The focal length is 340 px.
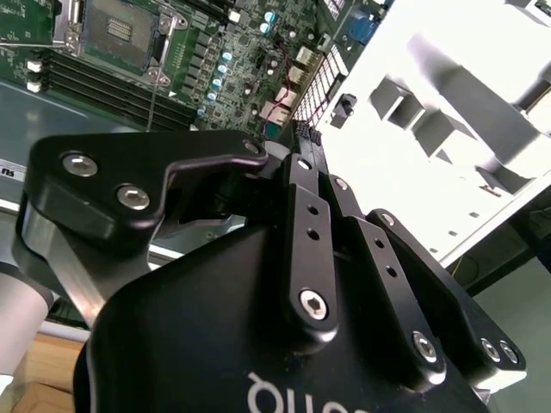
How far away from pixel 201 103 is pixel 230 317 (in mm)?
301

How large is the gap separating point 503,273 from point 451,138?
179.1 cm

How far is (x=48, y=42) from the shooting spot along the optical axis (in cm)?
29.8

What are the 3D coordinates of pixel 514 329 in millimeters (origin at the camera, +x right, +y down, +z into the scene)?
(1180, 607, 1652)

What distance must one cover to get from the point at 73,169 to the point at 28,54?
30.6 cm

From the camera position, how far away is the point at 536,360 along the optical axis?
1.531 m

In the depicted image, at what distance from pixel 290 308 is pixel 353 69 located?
0.453 feet

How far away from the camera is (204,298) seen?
0.068 meters

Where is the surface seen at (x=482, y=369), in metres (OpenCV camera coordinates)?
(0.054, 0.042, 0.087)

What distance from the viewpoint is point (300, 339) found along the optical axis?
0.215 ft

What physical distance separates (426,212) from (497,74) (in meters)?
0.189

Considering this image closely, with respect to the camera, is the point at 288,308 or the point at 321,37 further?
the point at 321,37

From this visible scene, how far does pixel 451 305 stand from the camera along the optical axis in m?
0.101

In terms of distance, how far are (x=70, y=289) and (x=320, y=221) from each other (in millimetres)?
64

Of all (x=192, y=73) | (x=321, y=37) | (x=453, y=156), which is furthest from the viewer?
(x=453, y=156)

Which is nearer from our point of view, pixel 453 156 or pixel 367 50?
pixel 367 50

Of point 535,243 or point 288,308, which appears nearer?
point 288,308

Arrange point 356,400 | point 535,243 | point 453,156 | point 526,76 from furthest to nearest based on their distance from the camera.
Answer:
1. point 535,243
2. point 453,156
3. point 526,76
4. point 356,400

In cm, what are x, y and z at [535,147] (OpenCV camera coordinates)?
(17.4, -3.8, 22.4)

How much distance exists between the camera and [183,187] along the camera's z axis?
9.8 cm

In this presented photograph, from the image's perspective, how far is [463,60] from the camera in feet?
1.057

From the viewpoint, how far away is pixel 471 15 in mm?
297

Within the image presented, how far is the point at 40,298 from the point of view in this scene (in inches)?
15.82
